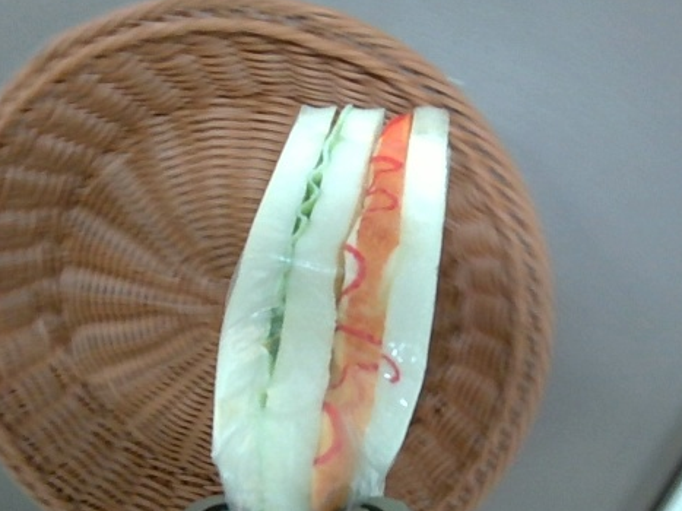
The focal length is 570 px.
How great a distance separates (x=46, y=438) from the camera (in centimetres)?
29.9

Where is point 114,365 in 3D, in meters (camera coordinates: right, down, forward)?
(-0.128, 0.063, 0.319)

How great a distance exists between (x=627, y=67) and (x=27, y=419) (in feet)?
1.171

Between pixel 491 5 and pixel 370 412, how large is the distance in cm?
23.2

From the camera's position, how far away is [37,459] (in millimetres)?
293

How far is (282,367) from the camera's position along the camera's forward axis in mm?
130

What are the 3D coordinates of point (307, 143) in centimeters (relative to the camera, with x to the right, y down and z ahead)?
(-1.0, -3.3, 17.2)

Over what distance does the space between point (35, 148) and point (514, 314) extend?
0.775 feet

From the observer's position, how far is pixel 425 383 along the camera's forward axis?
305mm

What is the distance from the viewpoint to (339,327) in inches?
5.35

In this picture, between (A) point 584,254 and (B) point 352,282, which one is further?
(A) point 584,254

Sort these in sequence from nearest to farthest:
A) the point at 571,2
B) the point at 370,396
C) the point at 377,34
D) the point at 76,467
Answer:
the point at 370,396, the point at 377,34, the point at 571,2, the point at 76,467

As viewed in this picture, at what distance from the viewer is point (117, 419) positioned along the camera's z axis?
32.3 cm

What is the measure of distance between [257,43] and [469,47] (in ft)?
0.356

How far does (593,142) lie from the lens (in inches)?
11.42

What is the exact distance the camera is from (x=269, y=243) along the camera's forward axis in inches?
5.89

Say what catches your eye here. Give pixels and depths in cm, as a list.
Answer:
- sandwich [341,327]: 13.6 cm
- basket [70,283]: 31.2 cm

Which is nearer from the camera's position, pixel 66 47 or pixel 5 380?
pixel 66 47
